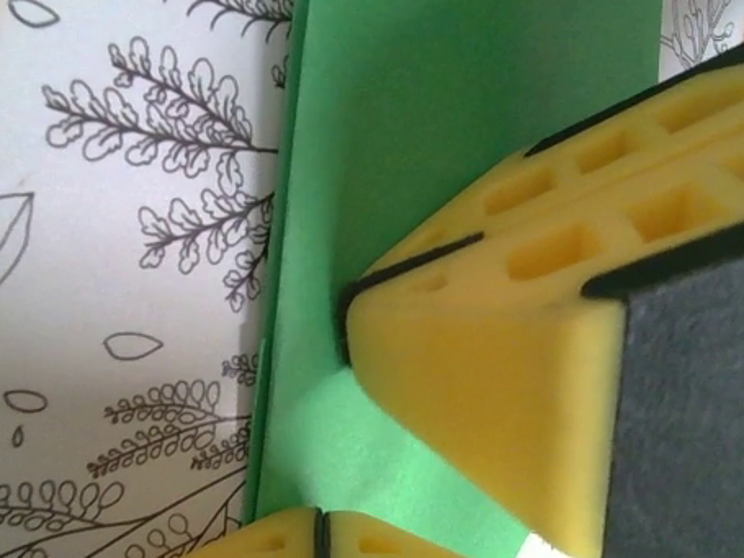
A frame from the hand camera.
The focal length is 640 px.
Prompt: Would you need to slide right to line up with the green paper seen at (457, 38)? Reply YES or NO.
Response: YES

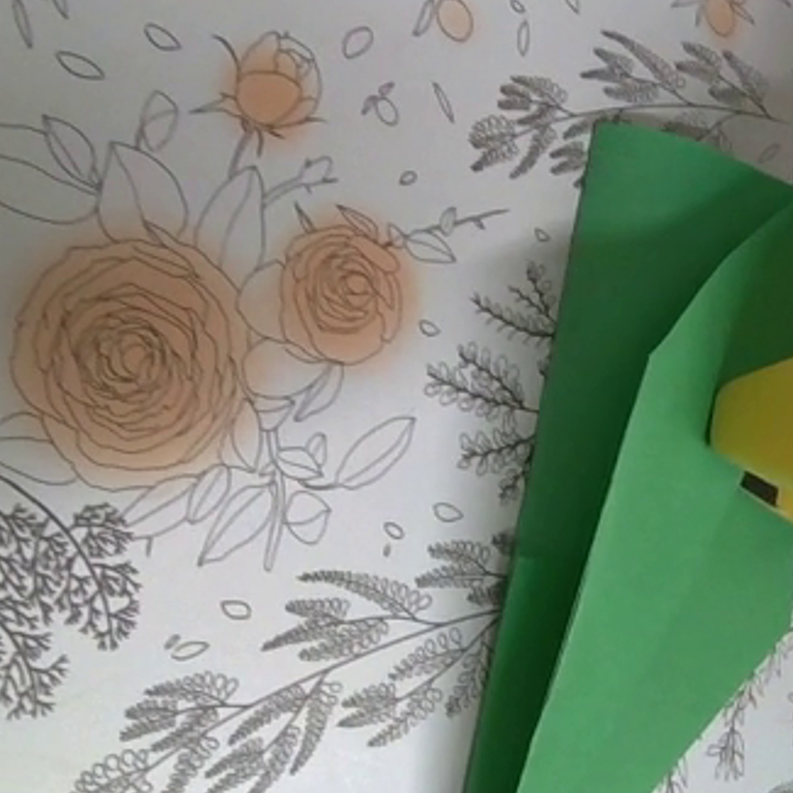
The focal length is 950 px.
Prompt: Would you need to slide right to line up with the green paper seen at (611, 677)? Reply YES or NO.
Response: YES

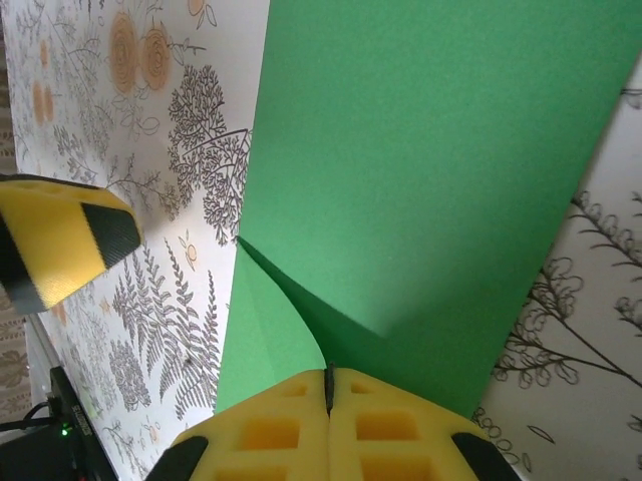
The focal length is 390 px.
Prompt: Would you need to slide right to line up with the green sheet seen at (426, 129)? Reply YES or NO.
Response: YES

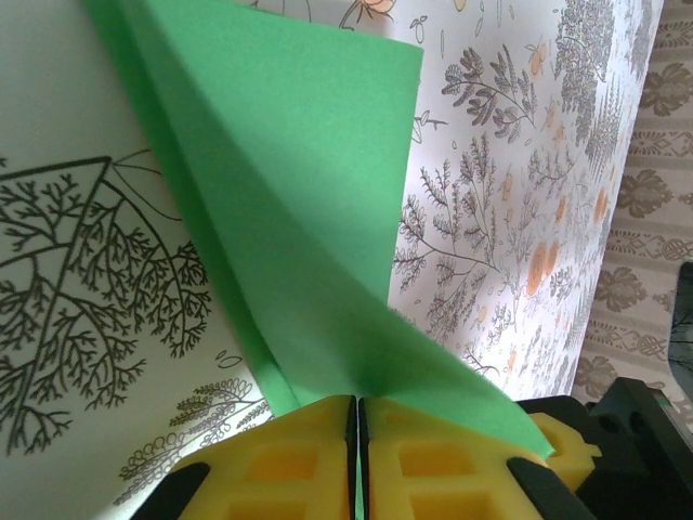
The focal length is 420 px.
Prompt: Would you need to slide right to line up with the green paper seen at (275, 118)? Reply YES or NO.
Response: NO

